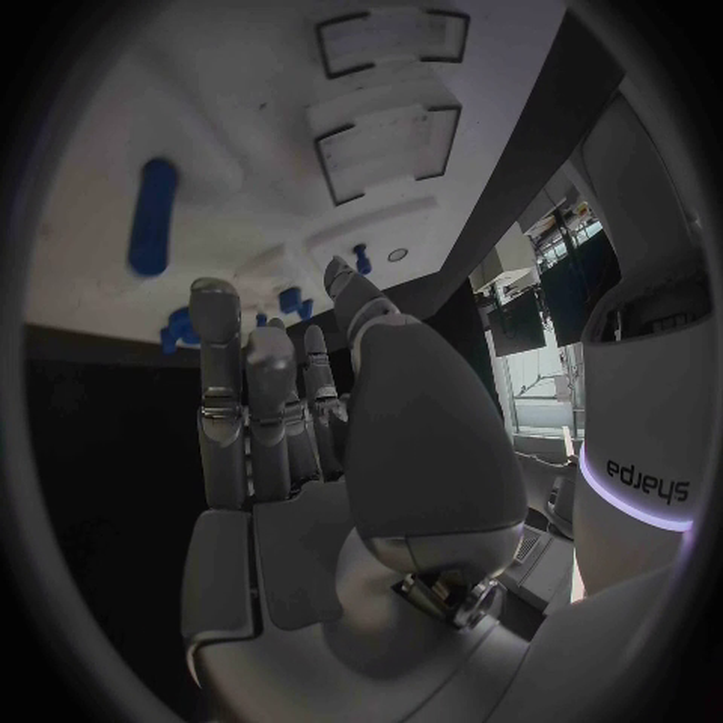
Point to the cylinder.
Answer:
[152,219]

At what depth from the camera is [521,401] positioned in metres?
3.27

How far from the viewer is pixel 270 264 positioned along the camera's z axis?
0.15 m

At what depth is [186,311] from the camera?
0.506 ft

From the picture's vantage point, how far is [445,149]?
0.251 feet

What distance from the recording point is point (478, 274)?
144.9 centimetres

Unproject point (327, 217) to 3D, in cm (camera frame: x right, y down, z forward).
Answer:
(-2.1, -8.3, 13.1)

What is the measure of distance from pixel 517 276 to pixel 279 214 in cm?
202.0

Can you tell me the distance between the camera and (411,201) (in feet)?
0.44

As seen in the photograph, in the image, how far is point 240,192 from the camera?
8.5cm

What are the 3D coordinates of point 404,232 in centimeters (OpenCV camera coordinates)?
(4.3, -9.3, 16.7)

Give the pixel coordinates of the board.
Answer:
(226, 152)

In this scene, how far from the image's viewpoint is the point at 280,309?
201 millimetres

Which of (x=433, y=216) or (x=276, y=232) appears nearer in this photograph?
(x=276, y=232)

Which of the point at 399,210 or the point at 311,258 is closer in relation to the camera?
the point at 399,210

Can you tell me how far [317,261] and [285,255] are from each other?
0.03 m

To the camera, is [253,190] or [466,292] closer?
[253,190]

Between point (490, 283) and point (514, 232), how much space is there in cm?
41.2

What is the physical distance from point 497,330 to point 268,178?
197.7 centimetres
